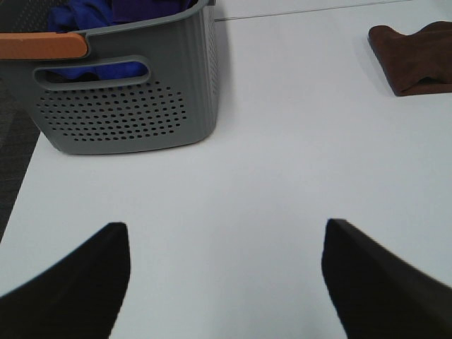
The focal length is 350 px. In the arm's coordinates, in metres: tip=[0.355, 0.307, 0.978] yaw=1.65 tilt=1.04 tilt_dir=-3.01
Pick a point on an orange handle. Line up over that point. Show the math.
Orange handle: at (51, 45)
Where the gripper would land: below the image
Error right in the image ≈ -0.169 m
Error up in the image ≈ 0.236 m
Image right, in the arm's axes = (cos(yaw), sin(yaw)) = (cos(1.65), sin(1.65)) = (-0.079, 0.997)
Image up, in the arm's axes = (-sin(yaw), cos(yaw)) = (-0.997, -0.079)
Move = error right * image right + error up * image up = -0.169 * (-0.079, 0.997) + 0.236 * (-0.997, -0.079) = (-0.222, -0.187) m
New position = tip + move = (0.355, 0.307) + (-0.222, -0.187) = (0.133, 0.120) m
Length of the move = sqrt((-0.222)^2 + (-0.187)^2) = 0.290 m
Already lined up (within 0.02 m)? 0.290 >= 0.02, so no
